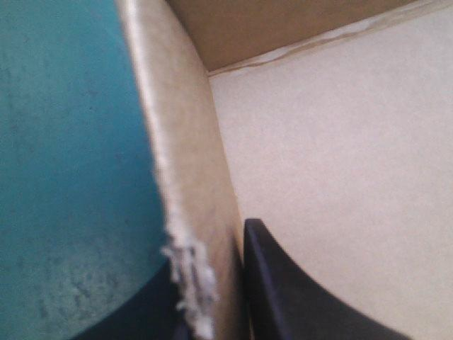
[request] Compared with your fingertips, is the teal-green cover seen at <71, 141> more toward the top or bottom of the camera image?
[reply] top
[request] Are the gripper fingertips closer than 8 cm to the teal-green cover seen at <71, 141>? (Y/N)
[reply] N
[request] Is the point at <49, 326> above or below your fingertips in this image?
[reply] below
